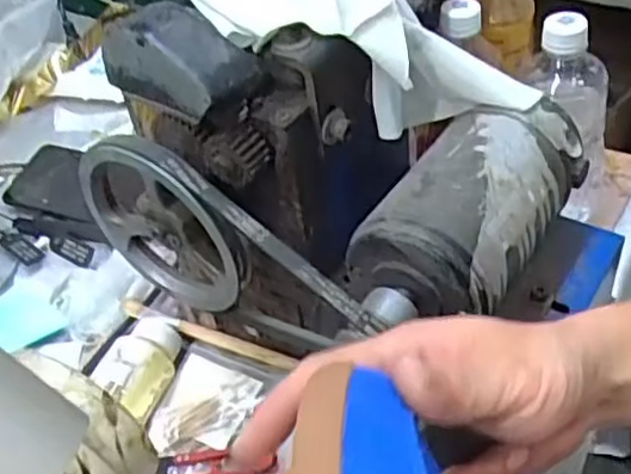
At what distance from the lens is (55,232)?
2.221ft

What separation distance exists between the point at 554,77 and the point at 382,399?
365 mm

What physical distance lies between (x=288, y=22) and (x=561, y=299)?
23.7cm

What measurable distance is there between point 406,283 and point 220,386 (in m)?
0.186

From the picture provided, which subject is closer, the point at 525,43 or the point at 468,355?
the point at 468,355

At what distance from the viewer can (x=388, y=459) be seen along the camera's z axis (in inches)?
8.90

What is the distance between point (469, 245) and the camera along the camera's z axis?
0.394 m

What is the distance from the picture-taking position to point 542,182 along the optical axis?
17.20 inches

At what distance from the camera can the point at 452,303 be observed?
403 mm

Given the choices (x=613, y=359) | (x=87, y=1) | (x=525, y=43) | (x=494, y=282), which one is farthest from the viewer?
(x=87, y=1)

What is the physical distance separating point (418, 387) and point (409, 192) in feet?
0.604

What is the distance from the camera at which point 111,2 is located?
3.100 feet

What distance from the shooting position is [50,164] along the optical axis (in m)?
0.756

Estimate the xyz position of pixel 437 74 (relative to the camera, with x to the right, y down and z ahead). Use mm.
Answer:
(74, -99, 457)

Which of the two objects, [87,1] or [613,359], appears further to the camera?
[87,1]

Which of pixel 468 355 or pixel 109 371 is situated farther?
pixel 109 371

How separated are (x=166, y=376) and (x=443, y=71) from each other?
0.283 m

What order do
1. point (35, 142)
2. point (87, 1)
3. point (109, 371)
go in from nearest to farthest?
point (109, 371)
point (35, 142)
point (87, 1)

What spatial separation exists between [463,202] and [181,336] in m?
0.266

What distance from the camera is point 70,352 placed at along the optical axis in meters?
0.606

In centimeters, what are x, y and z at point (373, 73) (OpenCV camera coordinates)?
(3.3, -9.3, 43.0)

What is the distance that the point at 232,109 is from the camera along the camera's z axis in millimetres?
407

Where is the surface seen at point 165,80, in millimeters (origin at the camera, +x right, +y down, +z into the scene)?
(-77, -80, 388)
